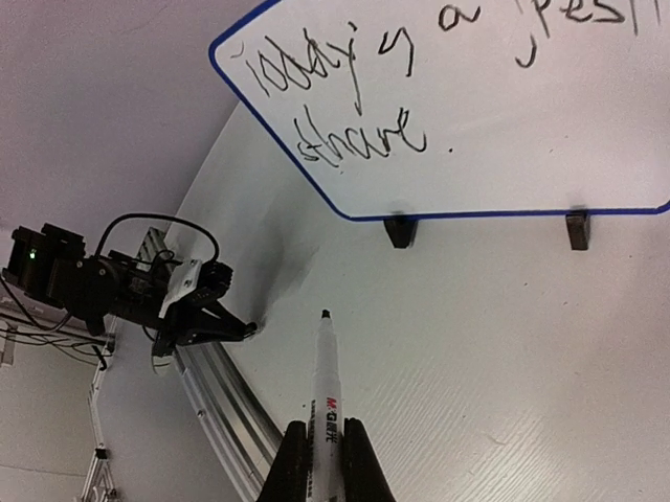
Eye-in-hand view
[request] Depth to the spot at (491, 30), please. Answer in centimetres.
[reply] 14.3 centimetres
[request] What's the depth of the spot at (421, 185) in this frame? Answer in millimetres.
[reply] 268 millimetres
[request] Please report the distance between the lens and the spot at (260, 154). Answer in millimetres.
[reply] 572 millimetres
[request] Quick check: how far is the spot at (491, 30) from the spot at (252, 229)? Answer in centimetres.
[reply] 42.2 centimetres
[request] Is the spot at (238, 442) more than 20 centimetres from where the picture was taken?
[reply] yes
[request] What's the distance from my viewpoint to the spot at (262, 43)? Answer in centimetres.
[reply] 21.2 centimetres
